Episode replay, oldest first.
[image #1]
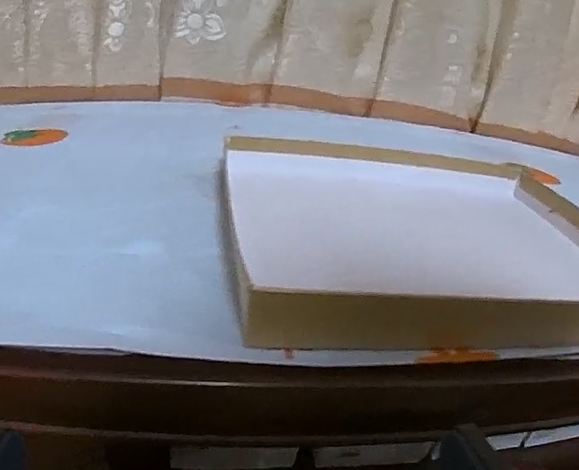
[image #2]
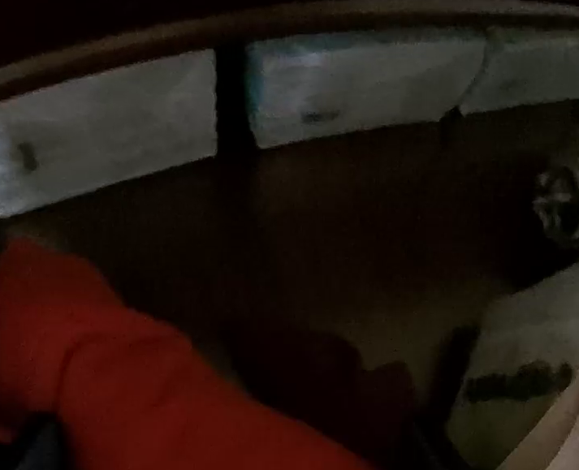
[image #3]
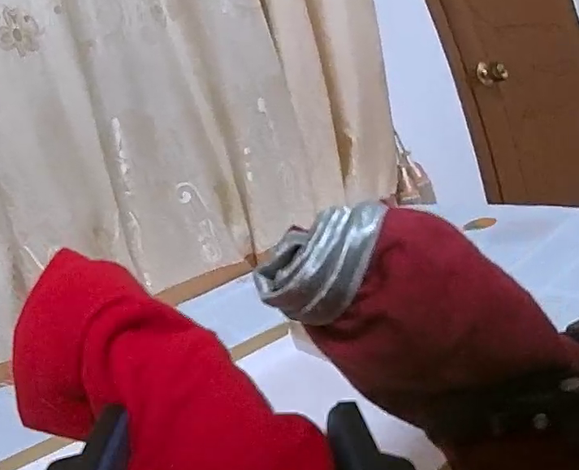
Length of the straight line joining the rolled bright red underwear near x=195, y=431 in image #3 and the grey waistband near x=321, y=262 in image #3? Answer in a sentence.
The distance of the rolled bright red underwear near x=195, y=431 in image #3 from the grey waistband near x=321, y=262 in image #3 is about 5.6 centimeters.
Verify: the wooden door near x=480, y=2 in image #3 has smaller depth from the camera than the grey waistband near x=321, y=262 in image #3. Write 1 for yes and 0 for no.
0
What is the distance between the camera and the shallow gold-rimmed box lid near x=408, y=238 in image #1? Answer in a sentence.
Relative to the camera, the shallow gold-rimmed box lid near x=408, y=238 in image #1 sits at a depth of 34.1 centimeters.
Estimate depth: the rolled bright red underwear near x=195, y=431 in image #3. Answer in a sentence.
The rolled bright red underwear near x=195, y=431 in image #3 lies at roughly 9.6 centimeters from the camera.
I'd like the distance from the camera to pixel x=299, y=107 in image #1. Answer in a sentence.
The depth of pixel x=299, y=107 in image #1 is 73.9 centimeters.
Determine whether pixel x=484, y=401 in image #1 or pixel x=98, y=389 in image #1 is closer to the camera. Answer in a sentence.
When pixel x=484, y=401 in image #1 and pixel x=98, y=389 in image #1 are compared by distance to the camera, the closer is pixel x=98, y=389 in image #1.
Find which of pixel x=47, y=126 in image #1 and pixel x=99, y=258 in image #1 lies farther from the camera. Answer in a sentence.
Of pixel x=47, y=126 in image #1 and pixel x=99, y=258 in image #1, the more remote from the camera is pixel x=47, y=126 in image #1.
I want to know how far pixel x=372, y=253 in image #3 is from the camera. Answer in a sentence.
Relative to the camera, pixel x=372, y=253 in image #3 sits at a depth of 13.1 centimeters.
